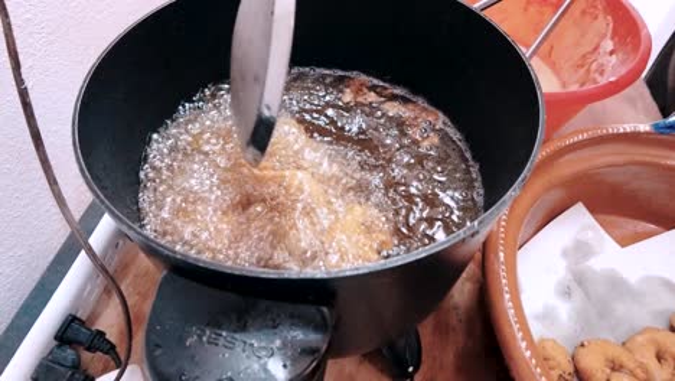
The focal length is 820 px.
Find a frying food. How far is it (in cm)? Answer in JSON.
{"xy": [309, 179], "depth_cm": 48.4}
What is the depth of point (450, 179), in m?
0.512
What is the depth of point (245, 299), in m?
0.391
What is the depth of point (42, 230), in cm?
61.7
